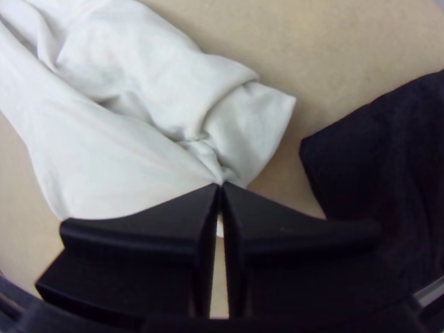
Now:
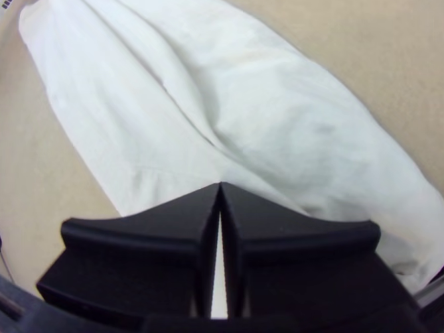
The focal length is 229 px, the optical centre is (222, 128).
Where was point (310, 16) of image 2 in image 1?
out of view
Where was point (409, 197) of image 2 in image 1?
[201, 71]
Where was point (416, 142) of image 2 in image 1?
[233, 31]
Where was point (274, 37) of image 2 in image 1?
out of view
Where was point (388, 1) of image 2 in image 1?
out of view
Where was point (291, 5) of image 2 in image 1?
out of view
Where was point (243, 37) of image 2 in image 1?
out of view
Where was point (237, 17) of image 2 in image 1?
out of view
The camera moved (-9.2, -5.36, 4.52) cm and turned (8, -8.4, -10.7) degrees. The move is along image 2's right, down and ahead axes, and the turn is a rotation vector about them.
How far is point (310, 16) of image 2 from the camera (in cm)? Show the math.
Match in image 1: out of view, so can't triangulate
Depth ≈ 14.7 cm
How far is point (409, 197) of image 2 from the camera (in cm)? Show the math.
Match in image 1: (201, 71)
Lens distortion: too large to triangulate
Depth ≈ 9.1 cm
